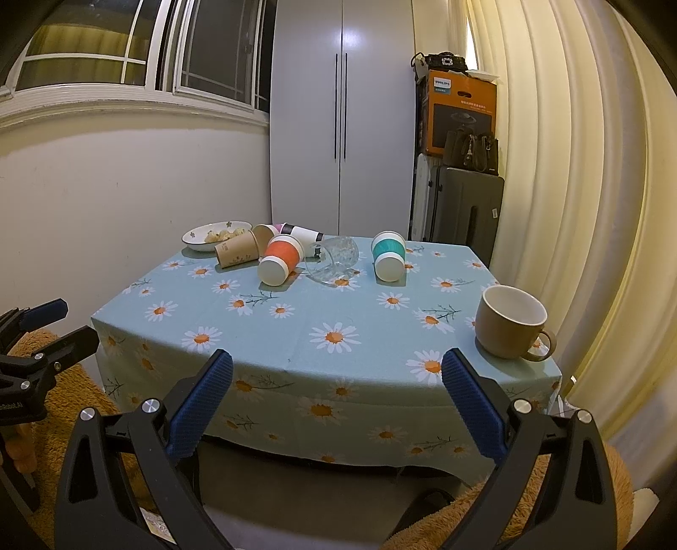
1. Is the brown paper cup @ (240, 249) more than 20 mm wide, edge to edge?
Yes
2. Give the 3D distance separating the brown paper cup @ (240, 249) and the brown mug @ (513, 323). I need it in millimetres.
507 mm
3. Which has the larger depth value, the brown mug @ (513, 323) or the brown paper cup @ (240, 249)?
The brown paper cup
